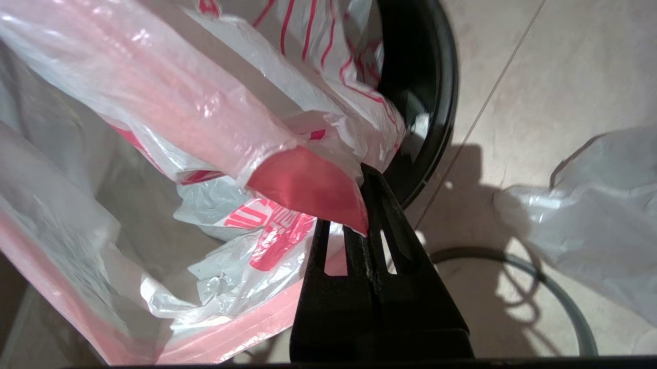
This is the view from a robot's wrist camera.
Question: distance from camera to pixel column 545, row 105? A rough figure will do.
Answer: 0.40 m.

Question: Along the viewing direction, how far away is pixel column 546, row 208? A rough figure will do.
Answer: 0.36 m.

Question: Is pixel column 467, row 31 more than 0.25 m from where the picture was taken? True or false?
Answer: True.

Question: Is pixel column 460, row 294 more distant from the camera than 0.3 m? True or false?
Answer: True.

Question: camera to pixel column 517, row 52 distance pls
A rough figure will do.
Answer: 0.41 m.

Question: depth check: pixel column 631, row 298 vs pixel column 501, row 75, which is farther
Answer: Pixel column 501, row 75.

